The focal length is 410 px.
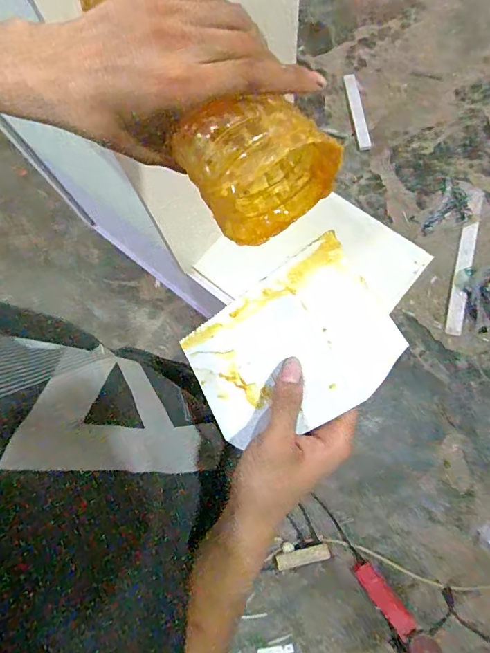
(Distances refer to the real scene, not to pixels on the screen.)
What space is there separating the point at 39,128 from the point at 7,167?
0.422 m

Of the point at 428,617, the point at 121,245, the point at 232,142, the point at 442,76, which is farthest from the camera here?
the point at 442,76

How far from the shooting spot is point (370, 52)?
1697 mm

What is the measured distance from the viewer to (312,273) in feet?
0.991

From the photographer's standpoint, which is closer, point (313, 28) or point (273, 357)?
point (273, 357)

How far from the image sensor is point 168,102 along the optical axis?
0.740ft

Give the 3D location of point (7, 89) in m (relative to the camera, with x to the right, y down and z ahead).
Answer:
(-0.135, -0.135, 0.233)

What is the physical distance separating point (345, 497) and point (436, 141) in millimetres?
1386

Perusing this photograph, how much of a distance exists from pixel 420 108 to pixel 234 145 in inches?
69.53

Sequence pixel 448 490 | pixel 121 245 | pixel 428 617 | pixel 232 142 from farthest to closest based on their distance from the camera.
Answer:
1. pixel 121 245
2. pixel 448 490
3. pixel 428 617
4. pixel 232 142

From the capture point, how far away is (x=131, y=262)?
1.511 m

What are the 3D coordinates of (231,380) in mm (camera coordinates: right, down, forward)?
(-11, 43, 328)

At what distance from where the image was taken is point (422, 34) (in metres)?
1.751

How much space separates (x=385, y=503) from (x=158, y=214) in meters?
1.115

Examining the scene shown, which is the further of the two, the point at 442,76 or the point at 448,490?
the point at 442,76

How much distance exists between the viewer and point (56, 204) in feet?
5.055

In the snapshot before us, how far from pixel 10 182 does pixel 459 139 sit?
1.768 meters

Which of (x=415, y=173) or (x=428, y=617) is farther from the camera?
(x=415, y=173)

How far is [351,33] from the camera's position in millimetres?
1710

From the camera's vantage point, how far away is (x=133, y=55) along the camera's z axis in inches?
8.53

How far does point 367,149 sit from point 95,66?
1.585 meters

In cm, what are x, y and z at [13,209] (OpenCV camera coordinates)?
(-87.2, -43.9, 154.7)

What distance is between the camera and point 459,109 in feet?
5.502
